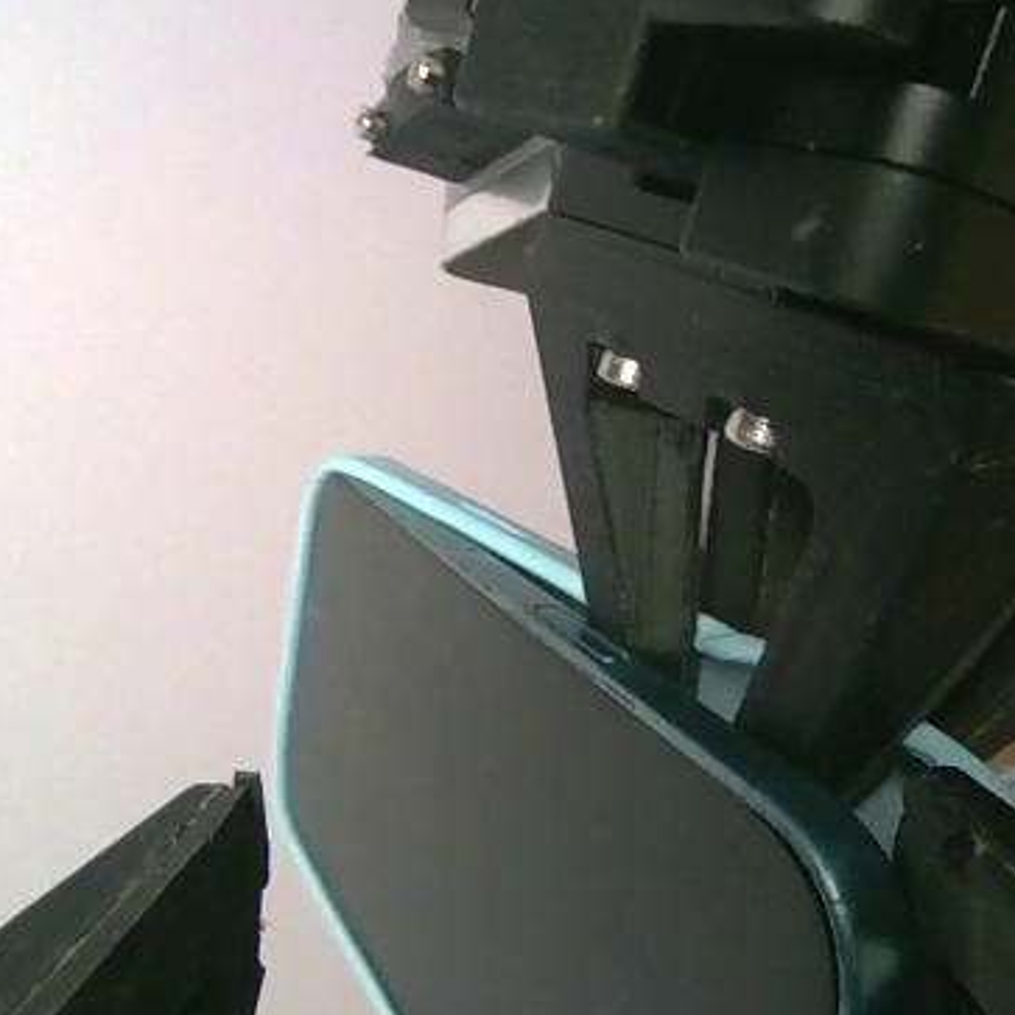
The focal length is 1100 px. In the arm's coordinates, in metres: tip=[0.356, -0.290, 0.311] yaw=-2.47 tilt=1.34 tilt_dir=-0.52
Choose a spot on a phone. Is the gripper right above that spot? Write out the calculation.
Phone: at (608, 910)
Spot straight below the gripper: (571, 846)
Gap right in the image ~ -0.015 m (measured in the arm's xy plane; from this camera angle, the point appears right of the landing spot)
Gap up in the image ~ 0.000 m
Image right, in the arm's axes = (cos(yaw), sin(yaw)) = (cos(-2.47), sin(-2.47)) = (-0.783, -0.622)
Image up, in the arm's axes = (-sin(yaw), cos(yaw)) = (0.622, -0.783)
Move = gap right * image right + gap up * image up = -0.015 * (-0.783, -0.622) + 0.000 * (0.622, -0.783) = (0.012, 0.009) m
Goal = tip + move = (0.356, -0.290) + (0.012, 0.009) = (0.368, -0.281) m
Length of the move = sqrt(0.012**2 + 0.009**2) = 0.015 m
Lined up (within 0.02 m)? 0.015 < 0.02, so yes
